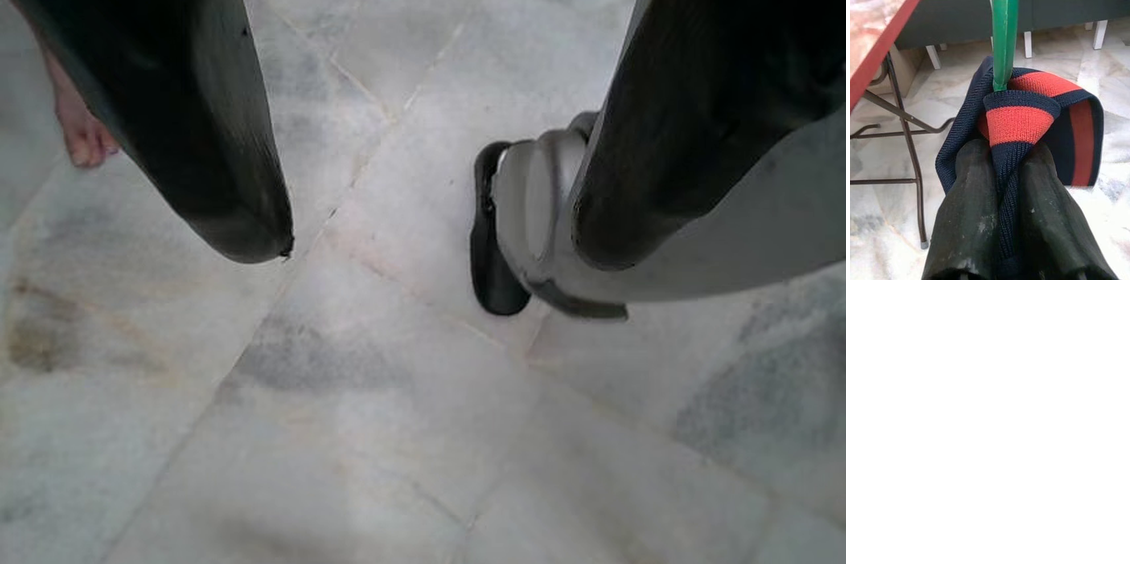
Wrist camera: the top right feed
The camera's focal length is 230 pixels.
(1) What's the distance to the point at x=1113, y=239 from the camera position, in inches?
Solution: approximately 28.3 inches
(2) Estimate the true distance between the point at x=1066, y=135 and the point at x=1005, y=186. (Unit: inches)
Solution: approximately 1.8 inches
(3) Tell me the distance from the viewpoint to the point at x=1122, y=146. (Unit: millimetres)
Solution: approximately 916 millimetres
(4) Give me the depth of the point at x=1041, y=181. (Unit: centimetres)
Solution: approximately 6.6 centimetres
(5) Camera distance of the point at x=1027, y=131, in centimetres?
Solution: approximately 7.2 centimetres
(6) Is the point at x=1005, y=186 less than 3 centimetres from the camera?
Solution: no
